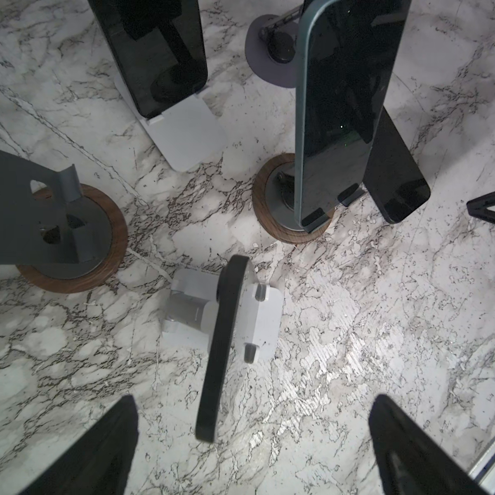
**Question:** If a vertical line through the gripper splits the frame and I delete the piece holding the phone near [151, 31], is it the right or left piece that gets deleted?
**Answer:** Left.

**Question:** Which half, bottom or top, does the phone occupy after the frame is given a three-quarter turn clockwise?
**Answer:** Bottom.

